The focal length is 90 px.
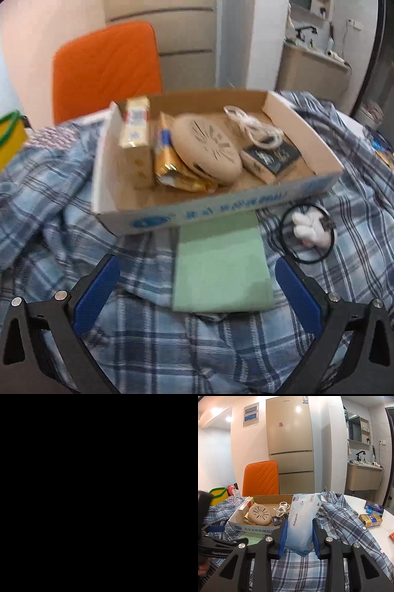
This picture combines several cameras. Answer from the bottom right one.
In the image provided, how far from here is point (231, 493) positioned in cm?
236.7

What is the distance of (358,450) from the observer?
1.329 m

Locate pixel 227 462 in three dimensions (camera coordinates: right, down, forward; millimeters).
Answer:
(-2396, -1112, 2456)

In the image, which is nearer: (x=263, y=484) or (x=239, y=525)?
(x=239, y=525)

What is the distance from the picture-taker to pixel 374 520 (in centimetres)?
21.1

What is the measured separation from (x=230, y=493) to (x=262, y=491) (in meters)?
2.471

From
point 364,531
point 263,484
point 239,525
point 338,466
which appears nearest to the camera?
point 364,531

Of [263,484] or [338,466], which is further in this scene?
[338,466]

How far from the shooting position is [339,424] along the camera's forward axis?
2.777ft

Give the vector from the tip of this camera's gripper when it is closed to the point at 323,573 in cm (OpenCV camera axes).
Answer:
(4.9, 11.8, 0.1)

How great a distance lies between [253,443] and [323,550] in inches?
68.62

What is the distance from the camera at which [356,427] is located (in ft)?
3.607

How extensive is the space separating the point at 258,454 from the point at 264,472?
1011 mm

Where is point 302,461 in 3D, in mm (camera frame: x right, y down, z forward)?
(74, -369, 1005)

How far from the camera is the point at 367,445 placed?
126.1cm

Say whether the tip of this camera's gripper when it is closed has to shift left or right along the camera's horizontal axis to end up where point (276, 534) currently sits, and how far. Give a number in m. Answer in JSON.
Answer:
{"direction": "left", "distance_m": 0.024}

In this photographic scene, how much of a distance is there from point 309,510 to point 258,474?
2.177 feet

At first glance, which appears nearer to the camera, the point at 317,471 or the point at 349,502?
the point at 349,502

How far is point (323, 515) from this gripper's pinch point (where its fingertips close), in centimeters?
19.0

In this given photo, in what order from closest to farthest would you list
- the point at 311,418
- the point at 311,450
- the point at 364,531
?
the point at 364,531
the point at 311,450
the point at 311,418

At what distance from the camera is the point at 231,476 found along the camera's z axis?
2729 mm

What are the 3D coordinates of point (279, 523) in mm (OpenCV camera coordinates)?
(-49, 86, 256)

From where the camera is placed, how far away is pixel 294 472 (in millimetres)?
1054

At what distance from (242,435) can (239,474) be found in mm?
775

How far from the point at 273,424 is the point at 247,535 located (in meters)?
1.088

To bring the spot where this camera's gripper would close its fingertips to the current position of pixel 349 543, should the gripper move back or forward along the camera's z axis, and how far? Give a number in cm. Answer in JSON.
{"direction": "forward", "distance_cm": 4.8}

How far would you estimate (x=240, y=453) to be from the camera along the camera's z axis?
4.504 feet
